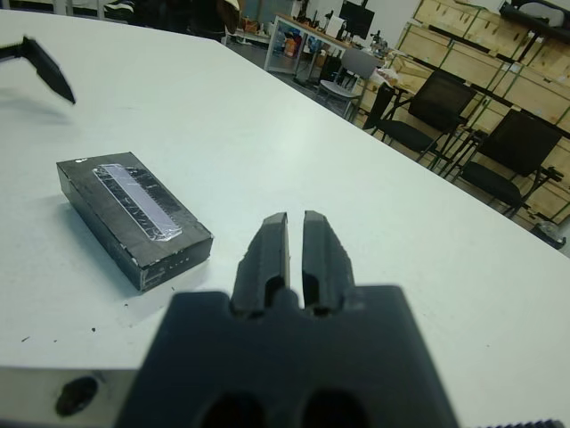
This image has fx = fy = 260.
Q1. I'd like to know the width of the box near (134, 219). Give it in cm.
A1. In reality, the box near (134, 219) is 6.3 centimeters wide.

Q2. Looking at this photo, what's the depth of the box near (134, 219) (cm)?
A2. From where the picture was taken, the box near (134, 219) is about 18.8 centimeters away.

